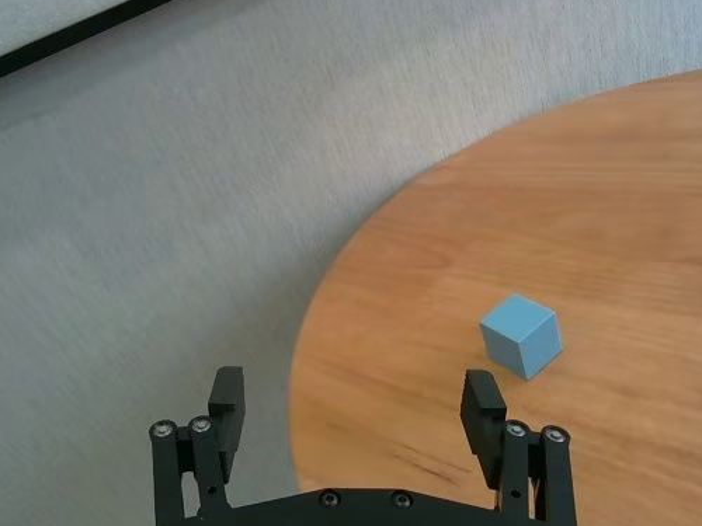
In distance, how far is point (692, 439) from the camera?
26.2cm

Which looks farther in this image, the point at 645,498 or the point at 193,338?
the point at 193,338

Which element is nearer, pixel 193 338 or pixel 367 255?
pixel 367 255

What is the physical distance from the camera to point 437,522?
0.346 ft

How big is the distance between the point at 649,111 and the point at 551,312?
0.305 meters

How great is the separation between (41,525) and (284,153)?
1.502ft

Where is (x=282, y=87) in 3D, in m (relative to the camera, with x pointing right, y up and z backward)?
(-0.061, 0.156, -0.480)

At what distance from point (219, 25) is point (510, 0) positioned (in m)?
0.283

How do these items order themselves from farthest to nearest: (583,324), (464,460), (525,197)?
(525,197) → (583,324) → (464,460)

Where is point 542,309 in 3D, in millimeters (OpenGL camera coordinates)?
(107, -26, -315)

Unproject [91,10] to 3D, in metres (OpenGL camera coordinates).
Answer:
(-0.179, 0.175, -0.364)

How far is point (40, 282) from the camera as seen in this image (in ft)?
1.527

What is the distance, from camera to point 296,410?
1.169 feet

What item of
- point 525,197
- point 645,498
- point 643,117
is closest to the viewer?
point 645,498

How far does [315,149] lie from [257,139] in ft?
0.185

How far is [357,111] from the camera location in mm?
517

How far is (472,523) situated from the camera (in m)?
0.105

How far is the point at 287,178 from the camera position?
517mm

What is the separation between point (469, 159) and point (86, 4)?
1.195 ft

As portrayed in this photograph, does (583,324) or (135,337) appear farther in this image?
(135,337)

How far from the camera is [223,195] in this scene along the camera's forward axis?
49.9 cm

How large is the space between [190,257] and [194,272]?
0.017 metres

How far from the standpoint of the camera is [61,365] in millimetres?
502
